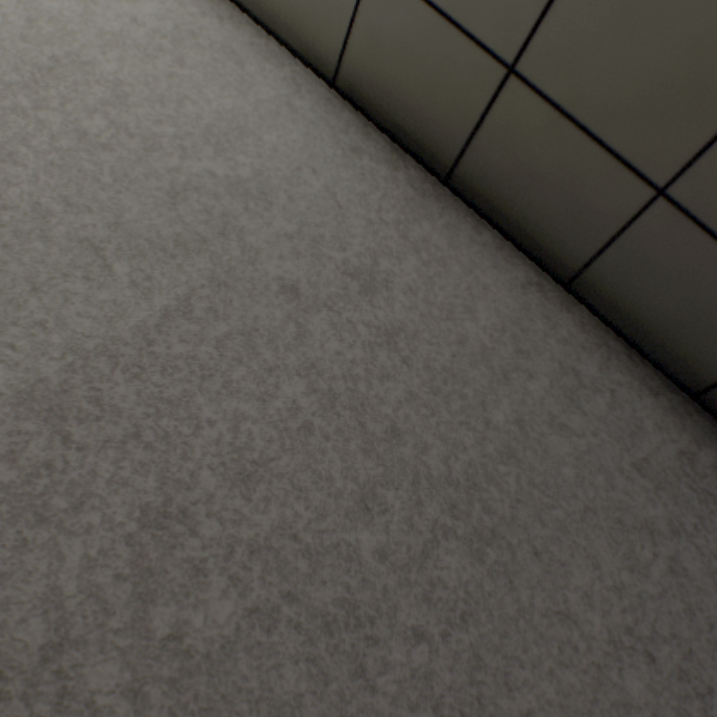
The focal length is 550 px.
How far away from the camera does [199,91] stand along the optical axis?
1613 millimetres

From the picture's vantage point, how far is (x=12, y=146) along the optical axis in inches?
51.1

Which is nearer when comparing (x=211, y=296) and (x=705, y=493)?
(x=211, y=296)

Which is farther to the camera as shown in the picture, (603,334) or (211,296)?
(603,334)

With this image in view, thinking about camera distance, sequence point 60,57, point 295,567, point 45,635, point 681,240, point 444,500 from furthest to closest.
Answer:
1. point 60,57
2. point 681,240
3. point 444,500
4. point 295,567
5. point 45,635

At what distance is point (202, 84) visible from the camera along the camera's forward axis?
5.36 feet

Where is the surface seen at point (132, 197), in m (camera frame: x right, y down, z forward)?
(-0.54, -0.38, 1.33)

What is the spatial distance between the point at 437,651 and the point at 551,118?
131 centimetres

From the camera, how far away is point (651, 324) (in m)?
1.58

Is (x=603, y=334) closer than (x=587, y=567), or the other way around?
(x=587, y=567)

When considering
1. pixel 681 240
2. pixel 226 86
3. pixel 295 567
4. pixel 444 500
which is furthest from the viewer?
pixel 226 86

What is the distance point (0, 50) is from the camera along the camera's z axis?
1.44 meters

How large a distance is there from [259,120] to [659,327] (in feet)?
4.31

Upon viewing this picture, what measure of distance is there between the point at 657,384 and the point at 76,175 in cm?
166

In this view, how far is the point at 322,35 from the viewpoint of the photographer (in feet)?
5.74

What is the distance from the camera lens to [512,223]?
66.4 inches

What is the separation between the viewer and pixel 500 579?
1128 millimetres

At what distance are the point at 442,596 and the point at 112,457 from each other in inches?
27.0

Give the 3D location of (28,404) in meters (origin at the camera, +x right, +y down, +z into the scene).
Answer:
(-0.60, 0.09, 1.01)

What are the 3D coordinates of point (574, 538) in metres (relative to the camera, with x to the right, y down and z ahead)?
(0.50, 0.41, 1.24)

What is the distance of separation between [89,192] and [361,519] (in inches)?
38.3

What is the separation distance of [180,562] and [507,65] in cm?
142

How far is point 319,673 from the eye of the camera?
3.06 feet
